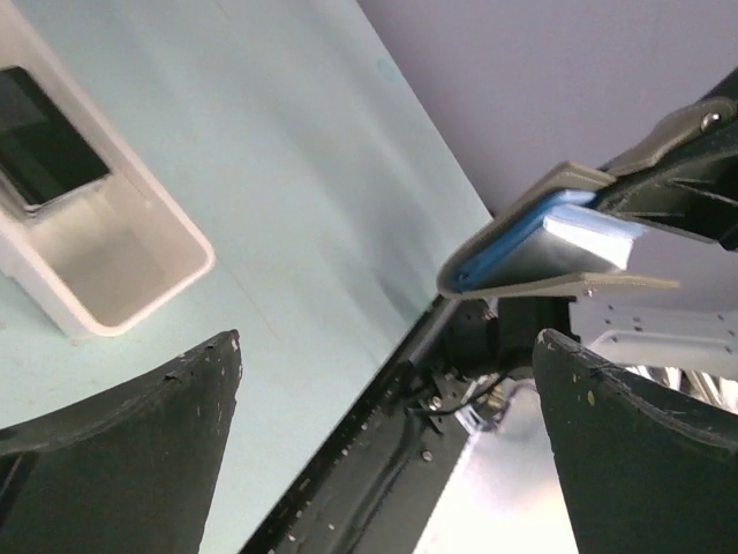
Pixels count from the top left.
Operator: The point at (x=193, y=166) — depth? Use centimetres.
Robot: 43.5 centimetres
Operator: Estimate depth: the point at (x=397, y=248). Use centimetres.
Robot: 58.4 centimetres
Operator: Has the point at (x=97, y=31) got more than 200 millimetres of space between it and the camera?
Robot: Yes
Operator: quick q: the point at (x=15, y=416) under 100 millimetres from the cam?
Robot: No
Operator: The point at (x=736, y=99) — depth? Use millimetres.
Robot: 207 millimetres
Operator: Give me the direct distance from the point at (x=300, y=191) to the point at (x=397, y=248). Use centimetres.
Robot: 13.8 centimetres
